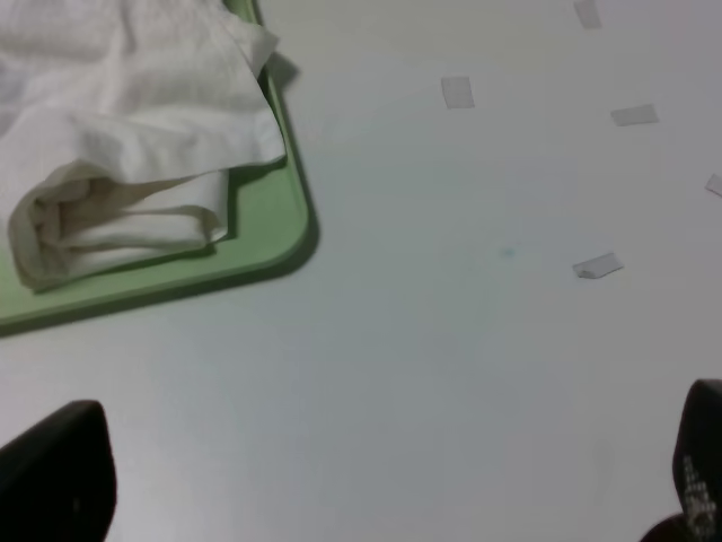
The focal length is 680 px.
(1) camera distance: the tray at (270, 243) less than the spot at pixel (465, 516)? (Y/N)
Solution: N.
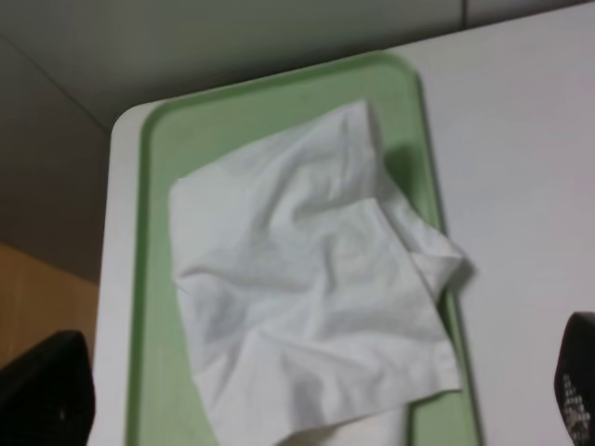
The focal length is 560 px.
(2) camera distance: the tray at (231, 122) less than the spot at pixel (225, 281)? (Y/N)
Solution: N.
